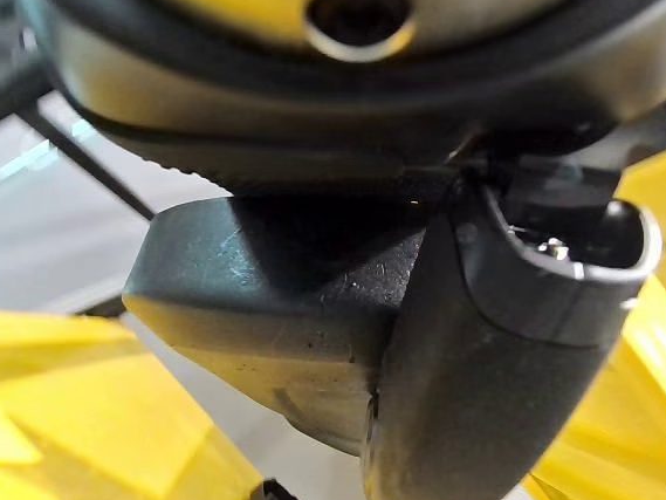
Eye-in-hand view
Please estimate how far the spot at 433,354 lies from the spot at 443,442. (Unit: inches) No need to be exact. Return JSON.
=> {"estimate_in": 1}
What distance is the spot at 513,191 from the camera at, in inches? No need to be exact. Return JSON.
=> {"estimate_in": 2}
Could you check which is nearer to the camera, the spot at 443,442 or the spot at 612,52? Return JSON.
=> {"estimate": "spot at 612,52"}
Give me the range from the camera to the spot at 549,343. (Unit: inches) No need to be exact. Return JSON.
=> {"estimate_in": 2}
